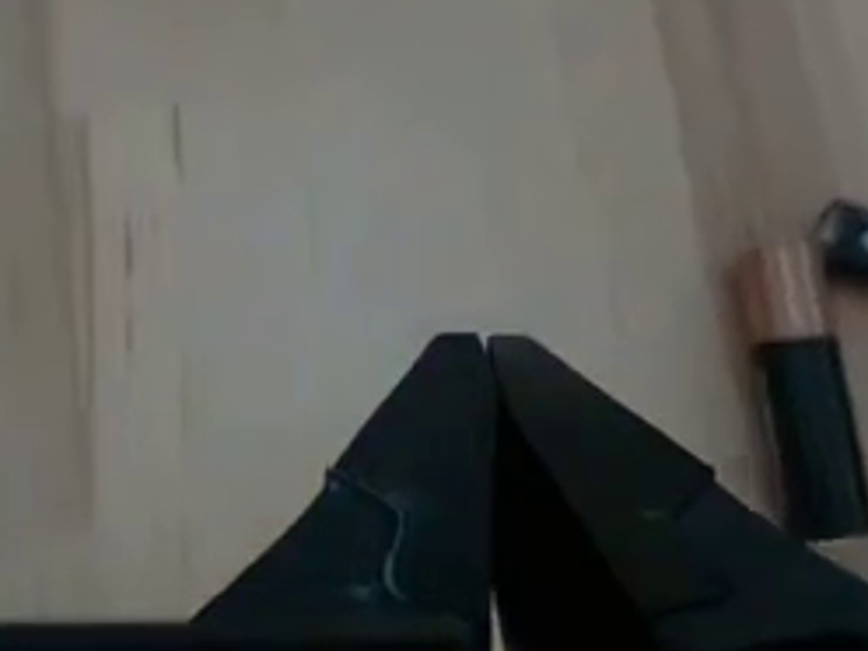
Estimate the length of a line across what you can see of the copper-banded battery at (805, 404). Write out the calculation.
Real size ~ 4.7 cm
Edge pixels: (770, 245), (834, 535)
Apparent size = sqrt((834 - 770)**2 + (535 - 245)**2) = 297 px
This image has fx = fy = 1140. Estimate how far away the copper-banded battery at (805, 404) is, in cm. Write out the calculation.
Distance = focal length * real size / apparent size = 1140 * 4.7 / 297 = 18.0 cm
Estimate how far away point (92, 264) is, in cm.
19.5
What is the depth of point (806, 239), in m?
0.20
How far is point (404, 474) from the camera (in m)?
0.07
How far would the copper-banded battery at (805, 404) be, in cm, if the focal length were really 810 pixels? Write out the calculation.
Distance = focal length * real size / apparent size = 810 * 4.7 / 297 = 12.8 cm
